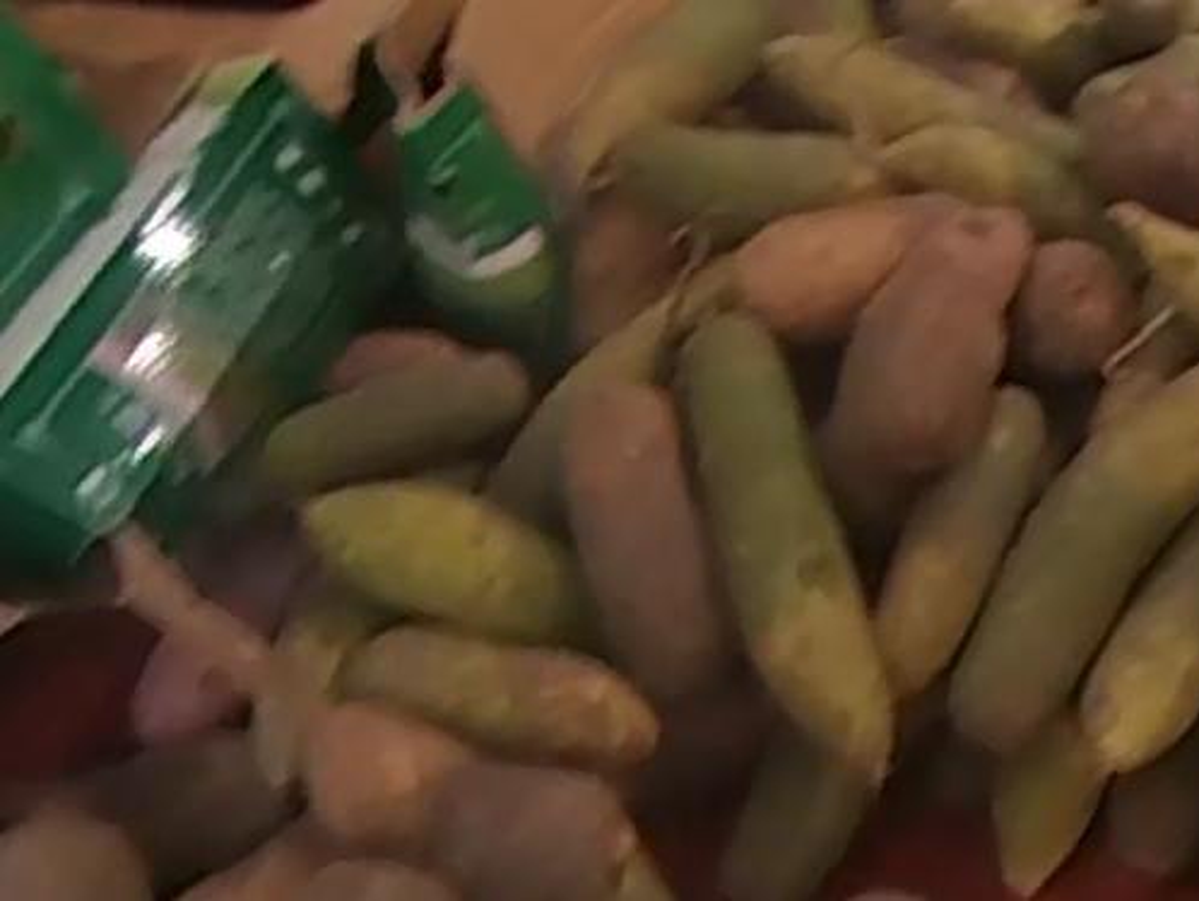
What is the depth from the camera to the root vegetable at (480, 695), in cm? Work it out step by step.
Edges: (341, 671), (659, 727)
Physical size across the view ~ 14.7 cm
Apparent size = sqrt((659 - 341)**2 + (727 - 671)**2) = 323 px
Focal length ~ 1610 px
Depth = focal length * physical size / apparent size = 1610 * 14.7 / 323 = 73.3 cm
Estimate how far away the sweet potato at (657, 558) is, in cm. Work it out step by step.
Edges: (603, 383), (678, 697)
Physical size across the view ~ 15.1 cm
Apparent size = sqrt((678 - 603)**2 + (697 - 383)**2) = 323 px
Depth = focal length * physical size / apparent size = 1610 * 15.1 / 323 = 75.3 cm
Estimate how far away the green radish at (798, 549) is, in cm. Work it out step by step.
Edges: (729, 313), (873, 784)
Physical size across the view ~ 23.3 cm
Apparent size = sqrt((873 - 729)**2 + (784 - 313)**2) = 493 px
Depth = focal length * physical size / apparent size = 1610 * 23.3 / 493 = 76.1 cm
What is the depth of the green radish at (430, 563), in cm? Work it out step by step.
Edges: (299, 513), (586, 595)
Physical size across the view ~ 14.2 cm
Apparent size = sqrt((586 - 299)**2 + (595 - 513)**2) = 298 px
Depth = focal length * physical size / apparent size = 1610 * 14.2 / 298 = 76.7 cm
